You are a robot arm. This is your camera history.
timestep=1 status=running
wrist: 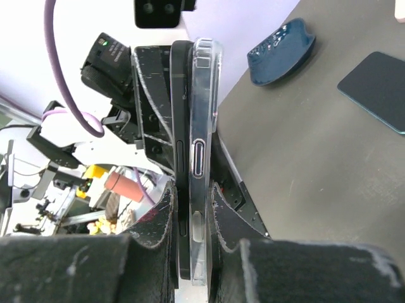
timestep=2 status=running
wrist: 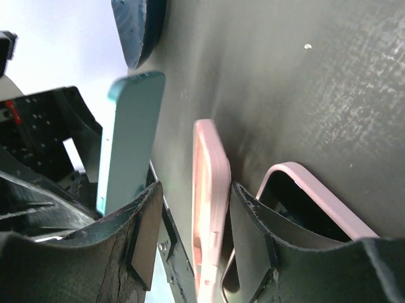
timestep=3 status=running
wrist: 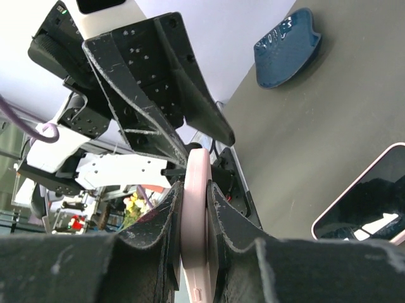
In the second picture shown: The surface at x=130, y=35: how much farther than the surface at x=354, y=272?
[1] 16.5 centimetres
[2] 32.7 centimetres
2
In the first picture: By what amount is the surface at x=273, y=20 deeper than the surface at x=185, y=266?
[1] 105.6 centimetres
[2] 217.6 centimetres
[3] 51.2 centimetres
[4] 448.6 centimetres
3
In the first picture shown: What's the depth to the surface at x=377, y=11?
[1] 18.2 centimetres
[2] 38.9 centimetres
2
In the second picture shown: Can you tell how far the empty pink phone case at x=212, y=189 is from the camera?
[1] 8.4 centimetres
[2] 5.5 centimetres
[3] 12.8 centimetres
3
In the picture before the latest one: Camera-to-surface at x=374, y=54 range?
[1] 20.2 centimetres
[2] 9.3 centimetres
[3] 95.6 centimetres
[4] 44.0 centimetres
2
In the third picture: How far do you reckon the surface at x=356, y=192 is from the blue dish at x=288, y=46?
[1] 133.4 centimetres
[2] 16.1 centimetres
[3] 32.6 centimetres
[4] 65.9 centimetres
3
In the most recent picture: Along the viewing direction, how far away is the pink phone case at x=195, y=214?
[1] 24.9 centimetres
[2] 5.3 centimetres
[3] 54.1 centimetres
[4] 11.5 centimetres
4
